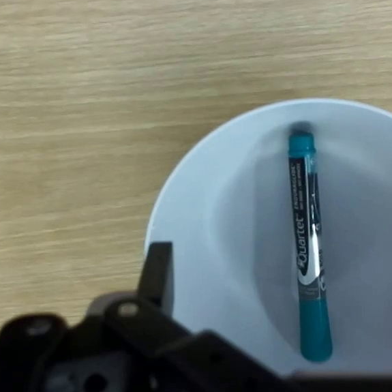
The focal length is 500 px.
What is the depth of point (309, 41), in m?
0.280
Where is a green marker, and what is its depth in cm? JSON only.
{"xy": [308, 250], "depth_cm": 29.8}
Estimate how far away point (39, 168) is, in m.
0.309
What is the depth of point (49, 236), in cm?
32.3
